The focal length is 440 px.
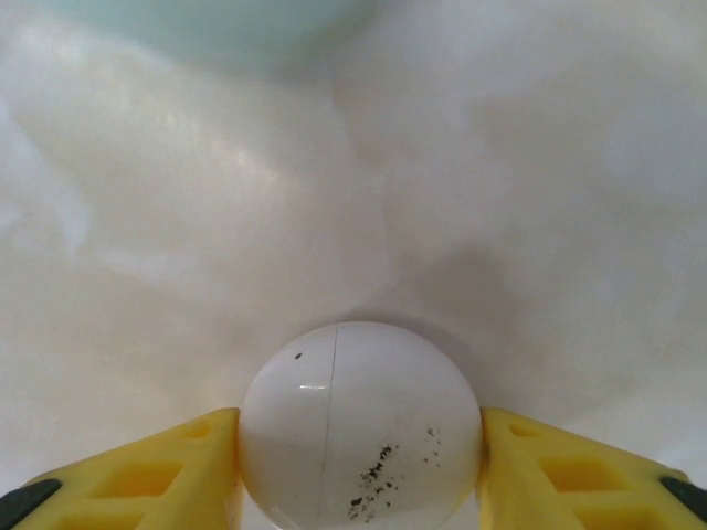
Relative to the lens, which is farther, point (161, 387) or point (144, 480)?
point (161, 387)

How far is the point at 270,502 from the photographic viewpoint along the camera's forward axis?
0.081 m

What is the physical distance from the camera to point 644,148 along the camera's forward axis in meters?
0.088

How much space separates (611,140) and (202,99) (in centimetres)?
8.2

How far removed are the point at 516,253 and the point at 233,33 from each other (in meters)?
0.071

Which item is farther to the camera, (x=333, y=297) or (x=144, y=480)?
(x=333, y=297)

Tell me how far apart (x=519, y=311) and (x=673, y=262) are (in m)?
0.035

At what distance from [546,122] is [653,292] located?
4.6 centimetres

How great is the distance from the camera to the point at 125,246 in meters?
0.089

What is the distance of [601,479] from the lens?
0.068 m

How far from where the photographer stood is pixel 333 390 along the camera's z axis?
7.7 cm

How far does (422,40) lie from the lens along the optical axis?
81 mm

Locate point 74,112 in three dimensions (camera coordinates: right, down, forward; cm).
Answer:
(-5.3, -3.0, 8.2)

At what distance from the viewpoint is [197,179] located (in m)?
0.086

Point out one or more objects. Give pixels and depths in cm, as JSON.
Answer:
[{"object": "white case", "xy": [356, 409], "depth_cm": 7.6}]

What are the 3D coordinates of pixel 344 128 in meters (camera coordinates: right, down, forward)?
(-0.002, -0.028, 0.085)

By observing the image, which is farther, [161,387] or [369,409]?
[161,387]

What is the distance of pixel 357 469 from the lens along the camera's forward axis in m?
0.077
